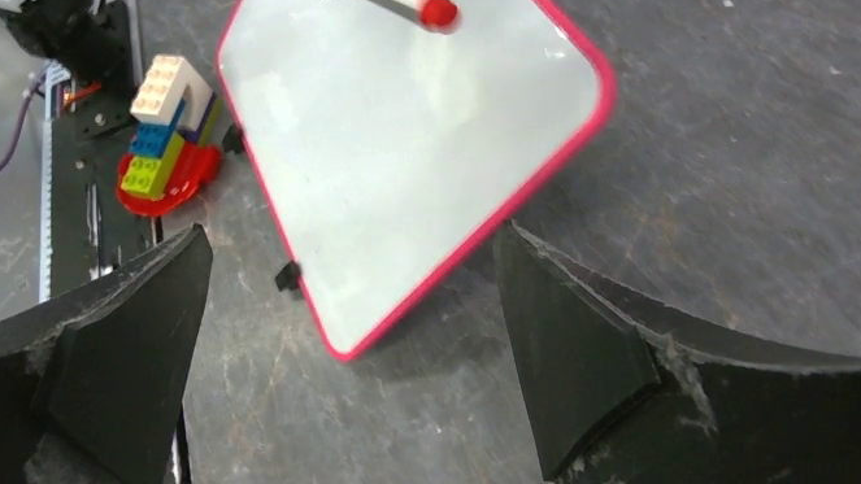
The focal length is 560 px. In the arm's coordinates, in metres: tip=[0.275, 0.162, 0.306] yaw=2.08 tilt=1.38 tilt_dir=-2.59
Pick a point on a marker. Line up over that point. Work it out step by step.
Marker: at (420, 4)
Where the gripper would land: (460, 386)
Gap right in the image ≈ 0.024 m (as if seen from straight overhead; perspective puts the point's pixel left of the landing spot)
Gap up in the image ≈ 0.063 m
Image right, in the arm's axes = (cos(yaw), sin(yaw)) = (cos(2.08), sin(2.08)) = (-0.487, 0.873)
Image up, in the arm's axes = (-sin(yaw), cos(yaw)) = (-0.873, -0.487)
Move = gap right × image right + gap up × image up = 0.024 × (-0.487, 0.873) + 0.063 × (-0.873, -0.487) = (-0.067, -0.010) m
New position = tip + move = (0.275, 0.162) + (-0.067, -0.010) = (0.208, 0.152) m
Length of the move = √((-0.067)² + (-0.010)²) = 0.068 m
Already lined up (within 0.02 m)? 0.068 ≥ 0.02, so no
